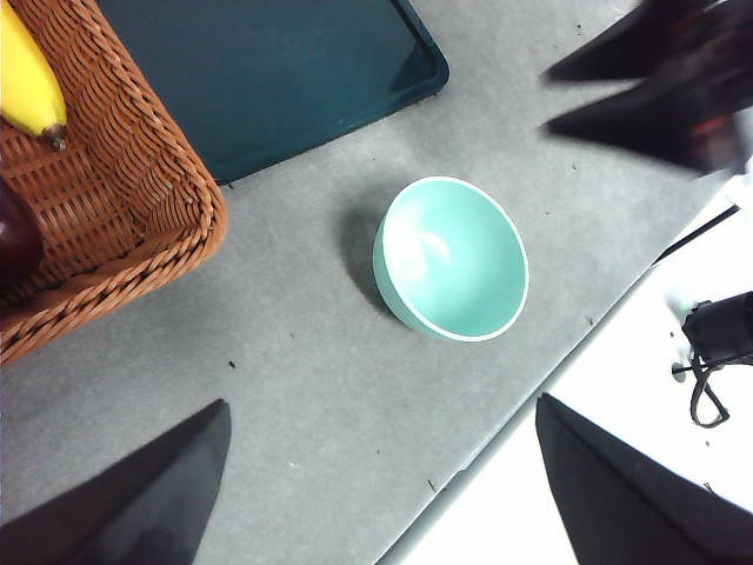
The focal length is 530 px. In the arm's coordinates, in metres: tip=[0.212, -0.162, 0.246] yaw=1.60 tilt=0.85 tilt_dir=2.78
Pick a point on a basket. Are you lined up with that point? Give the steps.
Basket: at (126, 203)
Spot straight below the gripper: (234, 476)
Error right in the picture ≈ -0.084 m
Error up in the picture ≈ 0.152 m
Picture right, in the arm's axes = (cos(yaw), sin(yaw)) = (cos(1.60), sin(1.60)) = (-0.029, 1.000)
Picture up, in the arm's axes = (-sin(yaw), cos(yaw)) = (-1.000, -0.029)
Move = error right × picture right + error up × picture up = -0.084 × (-0.029, 1.000) + 0.152 × (-1.000, -0.029) = (-0.150, -0.088) m
Target = tip + move = (0.212, -0.162) + (-0.150, -0.088) = (0.062, -0.250) m
Distance to move = √((-0.150)² + (-0.088)²) = 0.174 m
Lined up (within 0.02 m)? 0.174 ≥ 0.02, so no
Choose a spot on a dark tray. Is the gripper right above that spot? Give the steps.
Dark tray: at (262, 81)
Spot straight below the gripper: (234, 476)
Error right in the picture ≈ -0.013 m, ignoring height (the point only appears right of the landing spot because of the viewpoint)
Error up in the picture ≈ 0.275 m
Picture right, in the arm's axes = (cos(yaw), sin(yaw)) = (cos(1.60), sin(1.60)) = (-0.029, 1.000)
Picture up, in the arm's axes = (-sin(yaw), cos(yaw)) = (-1.000, -0.029)
Move = error right × picture right + error up × picture up = -0.013 × (-0.029, 1.000) + 0.275 × (-1.000, -0.029) = (-0.275, -0.021) m
Target = tip + move = (0.212, -0.162) + (-0.275, -0.021) = (-0.063, -0.183) m
Distance to move = √((-0.275)² + (-0.021)²) = 0.276 m
Lined up (within 0.02 m)? 0.276 ≥ 0.02, so no
